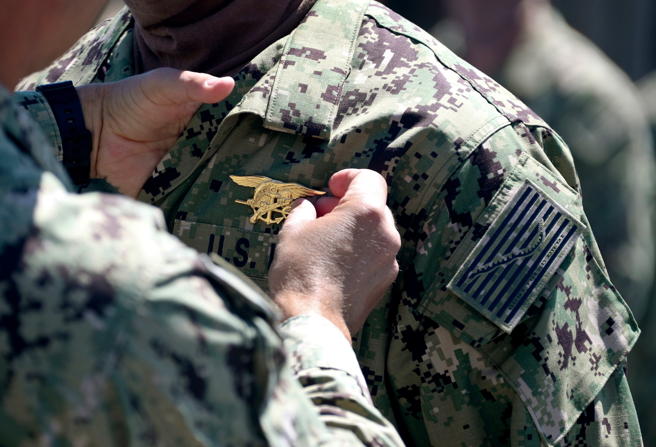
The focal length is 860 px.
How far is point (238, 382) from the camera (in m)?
0.381
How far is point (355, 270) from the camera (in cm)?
51.5
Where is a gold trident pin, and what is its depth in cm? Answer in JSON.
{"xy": [271, 197], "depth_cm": 58.1}
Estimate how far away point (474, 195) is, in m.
0.558
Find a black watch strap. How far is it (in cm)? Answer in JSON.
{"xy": [71, 128], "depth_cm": 62.5}
